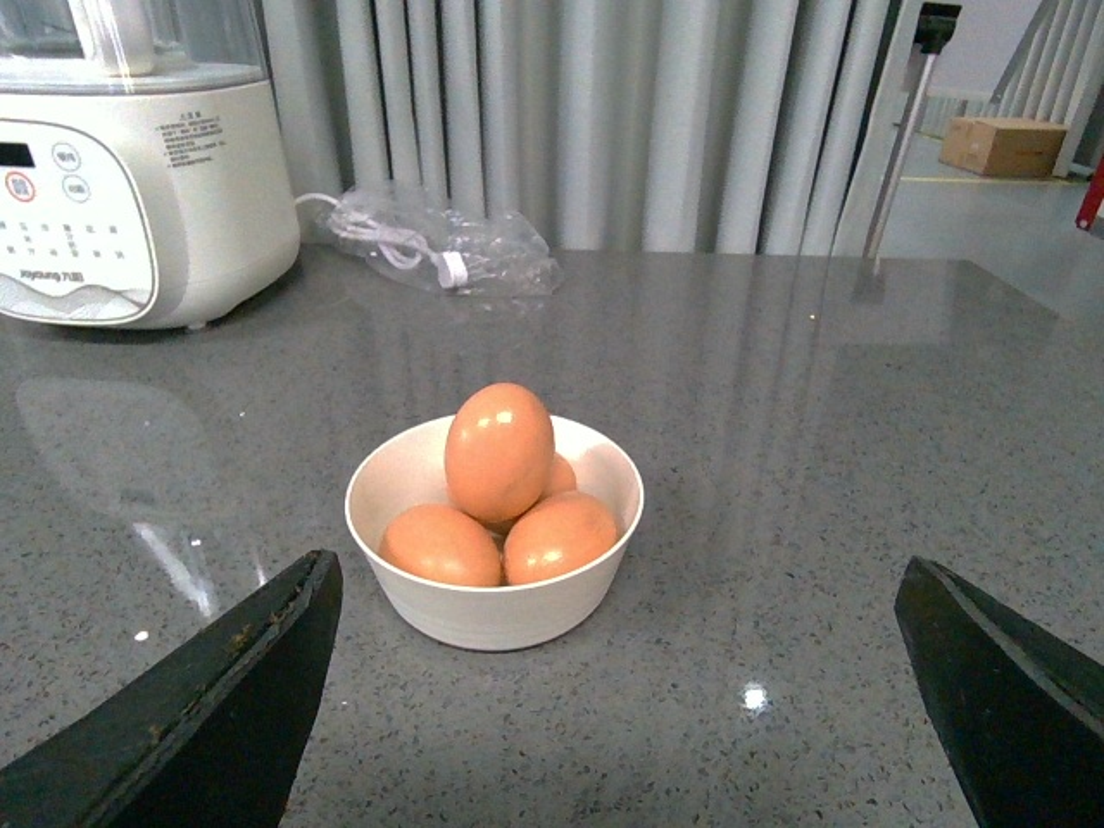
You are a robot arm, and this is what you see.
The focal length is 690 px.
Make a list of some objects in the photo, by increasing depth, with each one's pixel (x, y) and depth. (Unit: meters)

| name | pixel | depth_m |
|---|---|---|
| brown egg | [435, 542] | 0.256 |
| brown egg | [566, 532] | 0.259 |
| brown egg | [499, 445] | 0.262 |
| brown egg | [561, 478] | 0.302 |
| white bowl | [406, 471] | 0.304 |
| white kitchen appliance | [144, 173] | 0.432 |
| white power cable | [406, 249] | 0.636 |
| clear plastic bag | [411, 238] | 0.642 |

